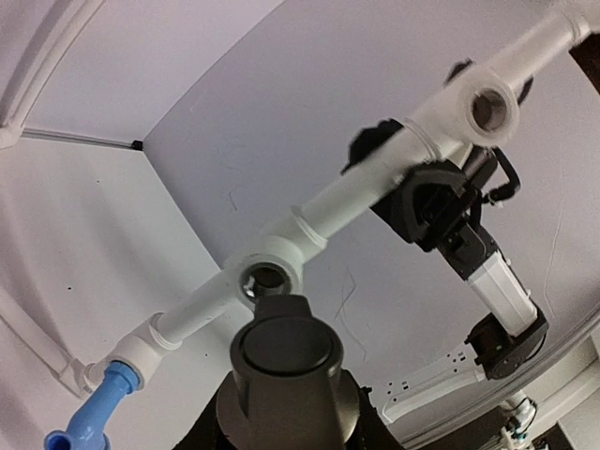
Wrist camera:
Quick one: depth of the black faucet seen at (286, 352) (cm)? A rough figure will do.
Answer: It's roughly 6 cm from the lens.
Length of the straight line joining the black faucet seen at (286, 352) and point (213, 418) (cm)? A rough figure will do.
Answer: Approximately 3 cm.
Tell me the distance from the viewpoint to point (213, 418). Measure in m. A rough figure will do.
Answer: Looks like 0.06 m.
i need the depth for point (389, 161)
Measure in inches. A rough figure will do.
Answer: Depth: 7 in.
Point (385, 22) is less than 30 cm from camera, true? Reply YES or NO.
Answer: NO
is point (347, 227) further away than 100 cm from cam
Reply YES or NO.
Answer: NO
